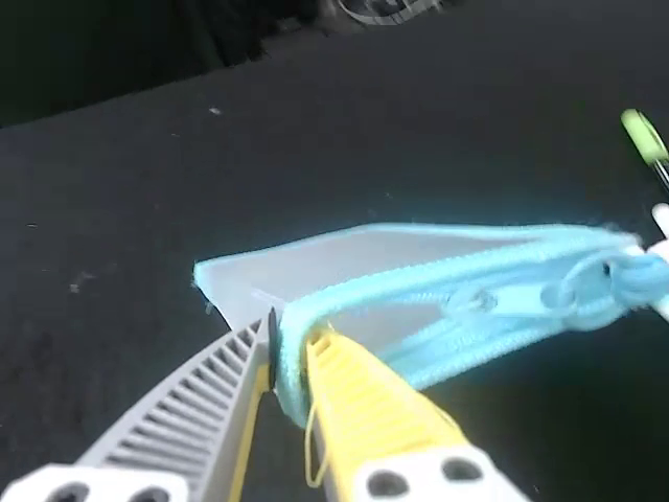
more distant of point <413, 483> / point <142, 361>: Point <142, 361>
more distant of point <137, 389> / point <414, 115>: Point <414, 115>
more distant of point <583, 154> / point <201, 117>: Point <201, 117>
point <581, 209> z-depth: 346 mm
